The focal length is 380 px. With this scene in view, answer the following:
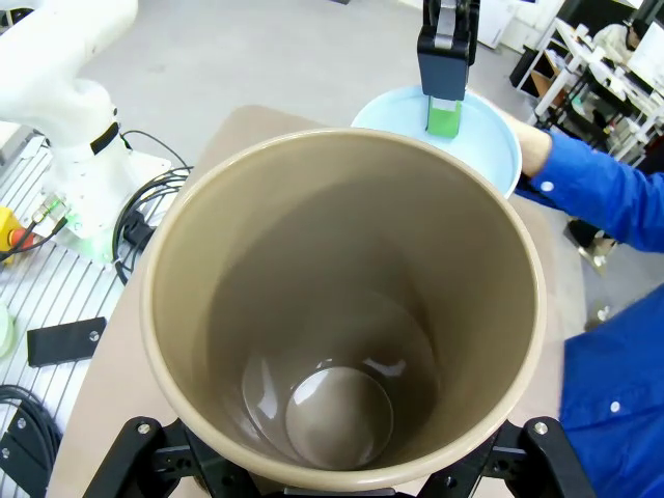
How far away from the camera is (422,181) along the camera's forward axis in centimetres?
11.0

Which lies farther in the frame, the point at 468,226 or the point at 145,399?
the point at 145,399

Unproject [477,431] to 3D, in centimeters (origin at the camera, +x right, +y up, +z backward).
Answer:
(2.6, -3.2, -6.0)

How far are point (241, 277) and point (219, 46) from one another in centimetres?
245.5

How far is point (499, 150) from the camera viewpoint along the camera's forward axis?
229mm

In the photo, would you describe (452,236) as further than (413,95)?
No

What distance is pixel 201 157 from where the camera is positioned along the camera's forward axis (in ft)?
1.70

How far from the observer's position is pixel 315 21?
95.93 inches

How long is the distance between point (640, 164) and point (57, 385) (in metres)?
2.35

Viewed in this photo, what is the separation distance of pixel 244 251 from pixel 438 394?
90 millimetres

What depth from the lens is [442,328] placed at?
0.14m

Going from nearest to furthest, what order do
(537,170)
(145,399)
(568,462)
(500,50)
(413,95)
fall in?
(568,462), (413,95), (145,399), (537,170), (500,50)

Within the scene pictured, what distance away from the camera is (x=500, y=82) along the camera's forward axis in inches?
103.50

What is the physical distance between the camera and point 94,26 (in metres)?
0.32

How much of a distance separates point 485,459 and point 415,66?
8.978 feet

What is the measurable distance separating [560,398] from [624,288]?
2070mm

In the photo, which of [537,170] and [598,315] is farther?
[598,315]

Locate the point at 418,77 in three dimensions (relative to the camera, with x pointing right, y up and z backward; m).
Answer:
(0.562, 1.226, -2.316)

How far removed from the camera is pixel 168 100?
1.73 meters

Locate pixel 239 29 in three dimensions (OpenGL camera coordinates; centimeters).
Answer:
(-66.3, 156.3, -219.2)

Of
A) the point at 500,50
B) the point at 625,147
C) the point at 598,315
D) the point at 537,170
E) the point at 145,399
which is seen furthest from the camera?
the point at 500,50

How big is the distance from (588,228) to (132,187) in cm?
223.6

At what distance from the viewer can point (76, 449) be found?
0.976 ft
